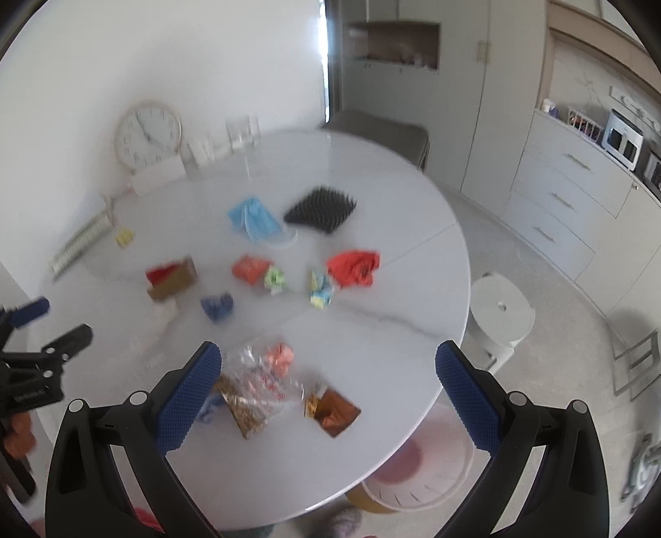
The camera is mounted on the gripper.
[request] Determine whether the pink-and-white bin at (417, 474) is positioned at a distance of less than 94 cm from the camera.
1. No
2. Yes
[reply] 2
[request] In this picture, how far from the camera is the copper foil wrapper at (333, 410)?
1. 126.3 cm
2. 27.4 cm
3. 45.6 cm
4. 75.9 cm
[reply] 2
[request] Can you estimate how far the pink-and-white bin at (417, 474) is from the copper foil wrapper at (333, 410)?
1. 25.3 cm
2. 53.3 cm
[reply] 2
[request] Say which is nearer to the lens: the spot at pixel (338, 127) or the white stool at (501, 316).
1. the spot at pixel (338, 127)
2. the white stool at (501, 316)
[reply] 2
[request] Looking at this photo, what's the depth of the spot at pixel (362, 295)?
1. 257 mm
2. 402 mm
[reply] 2
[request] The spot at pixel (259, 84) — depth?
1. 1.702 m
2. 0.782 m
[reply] 2
